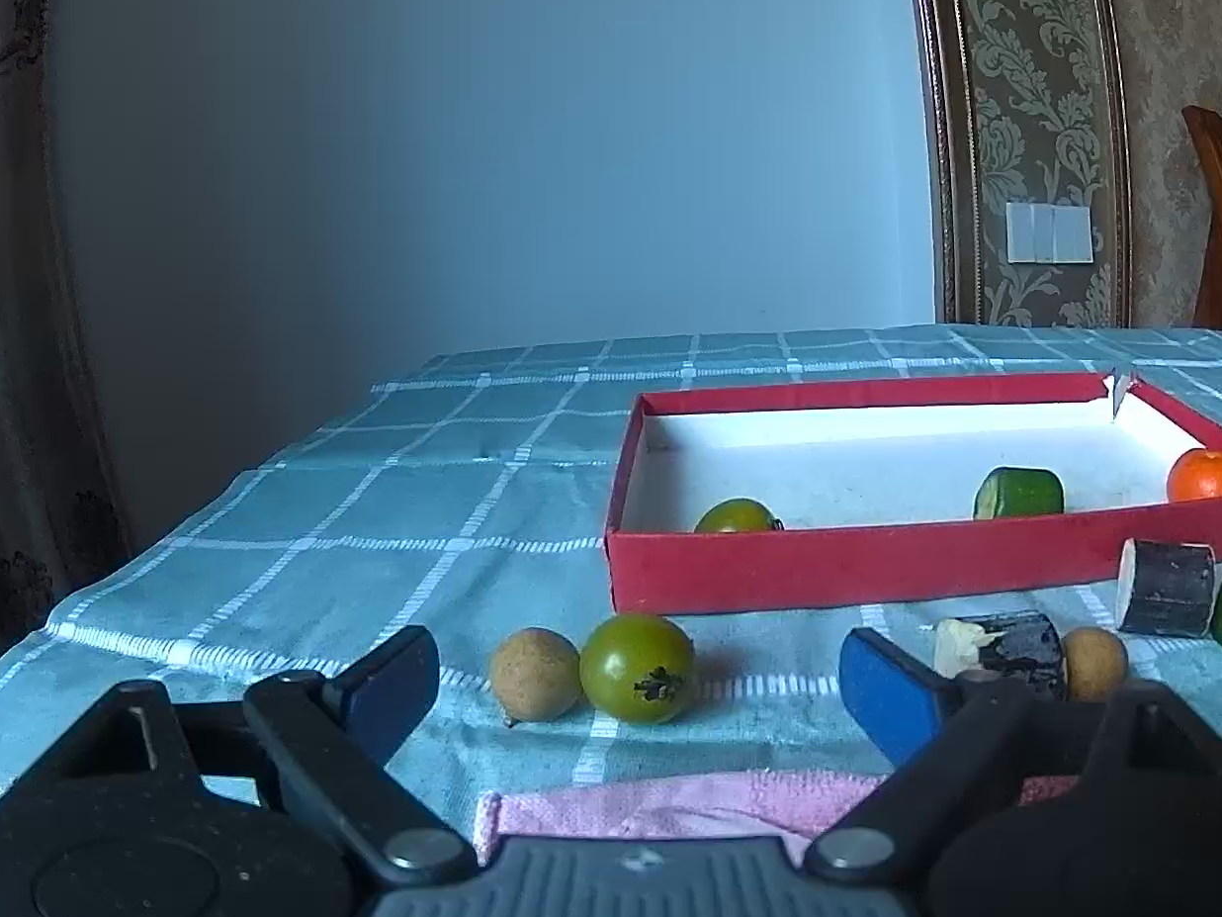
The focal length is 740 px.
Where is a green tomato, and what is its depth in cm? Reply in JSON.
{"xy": [638, 668], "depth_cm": 20.1}
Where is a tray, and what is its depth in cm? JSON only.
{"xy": [860, 569], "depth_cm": 25.6}
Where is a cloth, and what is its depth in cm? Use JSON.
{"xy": [366, 514], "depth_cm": 38.4}
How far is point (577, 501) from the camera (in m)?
0.385
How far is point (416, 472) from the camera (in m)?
0.444
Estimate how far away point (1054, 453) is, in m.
0.380
